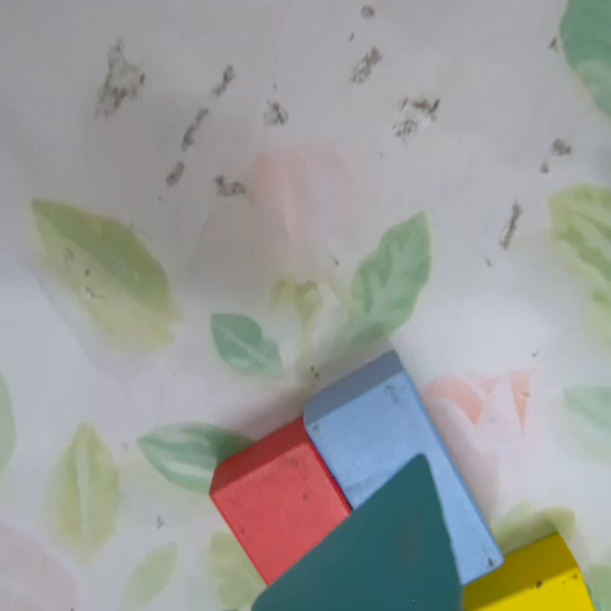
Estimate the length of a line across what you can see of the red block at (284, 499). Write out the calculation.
Real span ~ 2.9 cm
Opposite edges: (232, 531), (329, 473)
Span in the image = sqrt((329 - 232)**2 + (531 - 473)**2) = 113 px
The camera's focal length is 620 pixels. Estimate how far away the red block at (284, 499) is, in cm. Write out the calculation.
Distance from the camera = focal length * real span / span in the image = 620 * 2.9 / 113 = 15.9 cm
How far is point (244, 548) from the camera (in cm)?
16.0
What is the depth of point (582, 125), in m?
0.15
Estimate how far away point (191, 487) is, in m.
0.17
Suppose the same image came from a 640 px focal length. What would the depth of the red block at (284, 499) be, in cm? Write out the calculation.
Distance from the camera = focal length * real span / span in the image = 640 * 2.9 / 113 = 16.4 cm
